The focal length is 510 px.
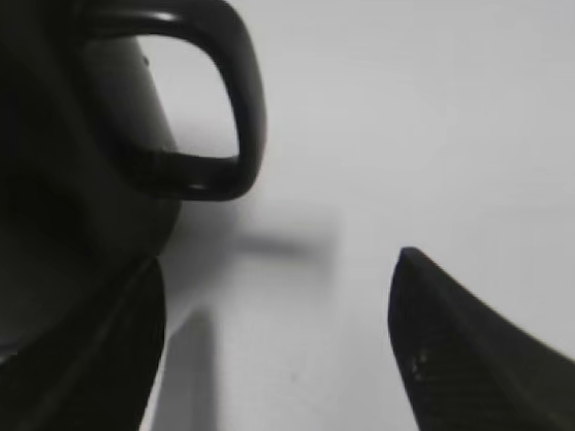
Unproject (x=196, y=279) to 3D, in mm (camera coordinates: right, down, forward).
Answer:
(-25, 18, 143)

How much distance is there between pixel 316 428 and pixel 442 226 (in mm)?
69

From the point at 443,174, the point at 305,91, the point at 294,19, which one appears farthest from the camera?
the point at 294,19

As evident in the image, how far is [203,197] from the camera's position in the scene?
4.83 inches

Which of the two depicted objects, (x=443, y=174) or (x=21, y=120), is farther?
(x=443, y=174)

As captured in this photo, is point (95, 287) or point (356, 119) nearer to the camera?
point (95, 287)

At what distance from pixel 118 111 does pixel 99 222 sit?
0.025 metres

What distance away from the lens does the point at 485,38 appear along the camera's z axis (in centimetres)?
21.0

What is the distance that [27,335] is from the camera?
0.122 meters

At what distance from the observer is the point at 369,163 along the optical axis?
0.552 ft

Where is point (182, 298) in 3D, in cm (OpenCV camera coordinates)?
(-2.9, 2.3, 13.9)

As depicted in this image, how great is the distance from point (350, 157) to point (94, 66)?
0.306 ft

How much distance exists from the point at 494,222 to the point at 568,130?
5.3 cm

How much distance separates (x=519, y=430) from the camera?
2.62 inches

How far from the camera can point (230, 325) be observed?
0.134 m

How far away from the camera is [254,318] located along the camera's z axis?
135 mm

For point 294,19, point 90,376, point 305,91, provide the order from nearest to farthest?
point 90,376, point 305,91, point 294,19

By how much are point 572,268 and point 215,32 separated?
0.116m

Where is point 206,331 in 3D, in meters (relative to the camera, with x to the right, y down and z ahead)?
(-0.021, 0.030, 0.133)

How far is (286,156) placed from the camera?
17.1 cm

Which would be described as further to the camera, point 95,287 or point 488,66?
point 488,66

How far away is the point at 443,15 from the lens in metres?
0.222

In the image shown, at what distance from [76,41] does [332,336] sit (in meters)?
0.090
